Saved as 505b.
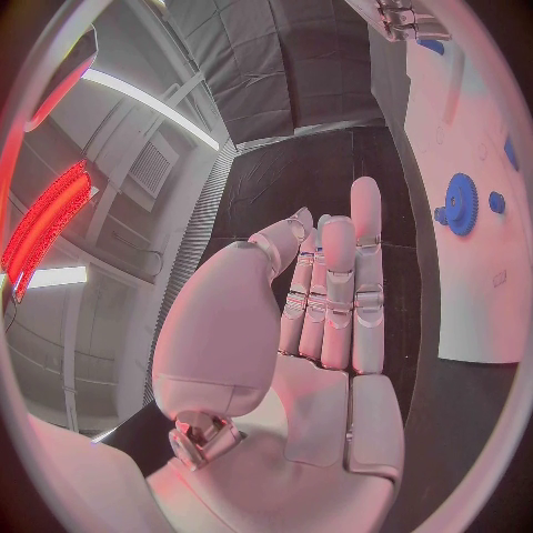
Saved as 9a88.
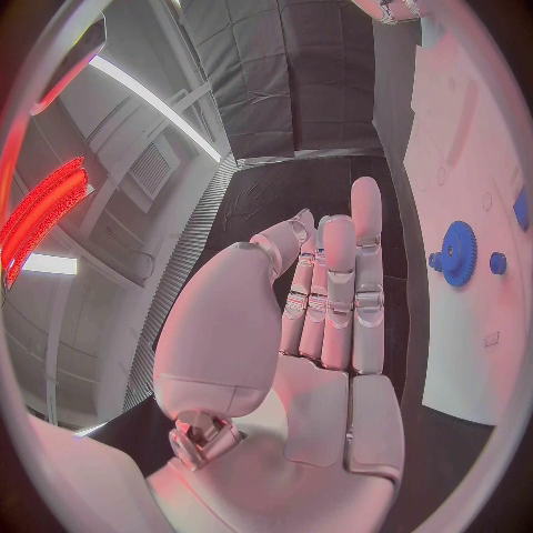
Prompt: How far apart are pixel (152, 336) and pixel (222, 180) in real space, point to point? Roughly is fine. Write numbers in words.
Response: five feet

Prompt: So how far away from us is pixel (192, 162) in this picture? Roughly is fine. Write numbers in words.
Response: seven feet

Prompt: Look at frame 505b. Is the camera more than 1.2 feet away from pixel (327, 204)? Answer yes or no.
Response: yes

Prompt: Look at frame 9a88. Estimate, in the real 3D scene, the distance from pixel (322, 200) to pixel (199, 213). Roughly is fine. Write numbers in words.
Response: four feet

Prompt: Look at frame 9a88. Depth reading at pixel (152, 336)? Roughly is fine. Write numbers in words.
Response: four feet

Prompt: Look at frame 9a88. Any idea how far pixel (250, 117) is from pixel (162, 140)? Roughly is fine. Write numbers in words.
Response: five feet

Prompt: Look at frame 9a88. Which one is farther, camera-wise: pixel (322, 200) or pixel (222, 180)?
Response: pixel (222, 180)

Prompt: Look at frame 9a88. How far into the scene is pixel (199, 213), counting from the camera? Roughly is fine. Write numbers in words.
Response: five feet

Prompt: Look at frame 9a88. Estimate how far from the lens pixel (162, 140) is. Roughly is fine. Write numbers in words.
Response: five feet

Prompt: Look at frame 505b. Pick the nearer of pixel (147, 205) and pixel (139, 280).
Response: pixel (139, 280)

